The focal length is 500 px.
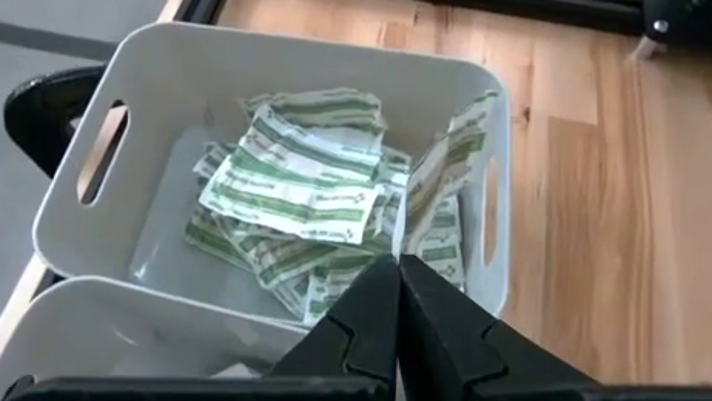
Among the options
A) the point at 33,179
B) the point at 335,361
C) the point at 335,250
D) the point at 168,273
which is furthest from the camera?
the point at 33,179

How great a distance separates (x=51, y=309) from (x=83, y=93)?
0.472 feet

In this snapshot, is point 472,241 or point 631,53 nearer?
point 472,241

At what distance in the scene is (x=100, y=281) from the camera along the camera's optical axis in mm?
188

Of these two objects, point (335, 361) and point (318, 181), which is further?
point (318, 181)

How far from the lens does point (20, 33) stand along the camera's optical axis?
1402mm

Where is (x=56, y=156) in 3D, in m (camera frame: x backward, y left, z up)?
(-0.305, 0.185, 0.027)

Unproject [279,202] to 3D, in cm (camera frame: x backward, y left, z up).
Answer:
(-24.6, 3.7, -0.1)

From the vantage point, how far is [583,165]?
0.317 metres

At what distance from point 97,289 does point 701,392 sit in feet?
0.664

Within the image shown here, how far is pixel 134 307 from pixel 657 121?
33.6 cm

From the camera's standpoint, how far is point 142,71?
0.846ft

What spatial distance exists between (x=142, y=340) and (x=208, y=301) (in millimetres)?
38

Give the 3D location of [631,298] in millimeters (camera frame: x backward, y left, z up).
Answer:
(-279, -154, -55)

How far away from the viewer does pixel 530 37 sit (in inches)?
14.34

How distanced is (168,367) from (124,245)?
0.225ft

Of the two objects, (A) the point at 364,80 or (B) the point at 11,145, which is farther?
(B) the point at 11,145

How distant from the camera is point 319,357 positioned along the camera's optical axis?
64mm

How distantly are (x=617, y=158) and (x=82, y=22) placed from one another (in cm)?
154.0

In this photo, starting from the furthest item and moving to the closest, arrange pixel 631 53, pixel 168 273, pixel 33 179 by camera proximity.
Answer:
1. pixel 33 179
2. pixel 631 53
3. pixel 168 273

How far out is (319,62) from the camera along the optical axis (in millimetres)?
258

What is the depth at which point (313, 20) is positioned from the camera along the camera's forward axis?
1.189 ft

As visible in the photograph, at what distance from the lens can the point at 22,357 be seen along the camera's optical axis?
0.610 ft
